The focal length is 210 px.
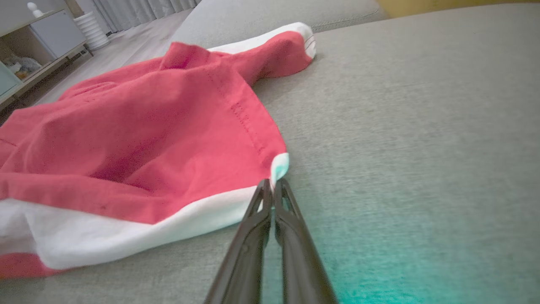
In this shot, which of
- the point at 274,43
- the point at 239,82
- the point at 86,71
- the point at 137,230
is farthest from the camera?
the point at 86,71

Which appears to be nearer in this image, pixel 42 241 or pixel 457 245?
pixel 457 245

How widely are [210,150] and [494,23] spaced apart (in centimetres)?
31.7

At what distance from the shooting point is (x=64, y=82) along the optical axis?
1.881 metres

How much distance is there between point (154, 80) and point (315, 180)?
0.123 meters

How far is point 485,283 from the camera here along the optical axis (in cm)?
7.5

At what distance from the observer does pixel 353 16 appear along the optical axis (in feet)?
1.410

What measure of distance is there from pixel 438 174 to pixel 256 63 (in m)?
0.150

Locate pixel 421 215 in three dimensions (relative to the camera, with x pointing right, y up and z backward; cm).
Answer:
(6.9, -2.1, -9.4)

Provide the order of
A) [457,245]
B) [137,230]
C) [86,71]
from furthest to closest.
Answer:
[86,71], [137,230], [457,245]

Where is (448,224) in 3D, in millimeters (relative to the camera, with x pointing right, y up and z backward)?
(78, -24, -89)

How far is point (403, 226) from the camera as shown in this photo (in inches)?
3.65

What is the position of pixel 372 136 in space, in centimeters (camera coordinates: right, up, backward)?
(6.2, 2.0, -12.7)

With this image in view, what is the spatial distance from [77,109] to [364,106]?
18.8 centimetres

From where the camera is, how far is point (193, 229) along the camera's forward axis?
4.20 inches

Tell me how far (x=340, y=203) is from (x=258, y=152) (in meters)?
0.054

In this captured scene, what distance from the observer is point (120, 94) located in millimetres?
130

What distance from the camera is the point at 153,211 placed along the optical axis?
11.2 centimetres

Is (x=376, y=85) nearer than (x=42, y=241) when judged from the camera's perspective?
No

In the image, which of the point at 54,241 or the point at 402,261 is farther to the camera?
the point at 54,241

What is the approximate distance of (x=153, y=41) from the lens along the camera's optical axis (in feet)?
6.890

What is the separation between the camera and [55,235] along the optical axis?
0.109 metres

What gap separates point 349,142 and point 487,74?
12.5 cm
